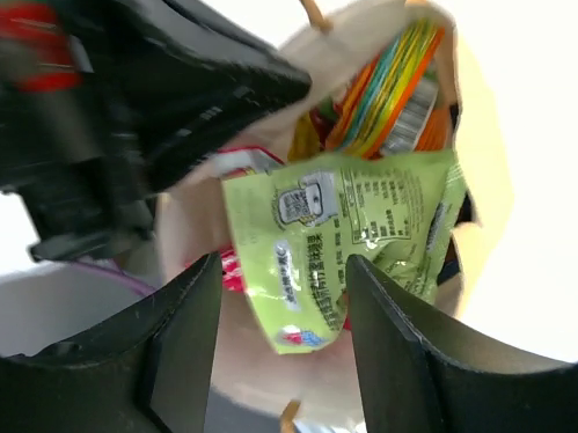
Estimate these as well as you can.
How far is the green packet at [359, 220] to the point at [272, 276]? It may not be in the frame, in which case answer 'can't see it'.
42mm
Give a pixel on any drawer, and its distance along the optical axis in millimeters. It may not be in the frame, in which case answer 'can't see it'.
can't see it
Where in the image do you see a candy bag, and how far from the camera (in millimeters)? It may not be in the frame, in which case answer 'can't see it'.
[388, 93], 190mm
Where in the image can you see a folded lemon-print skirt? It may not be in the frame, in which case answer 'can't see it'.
can't see it
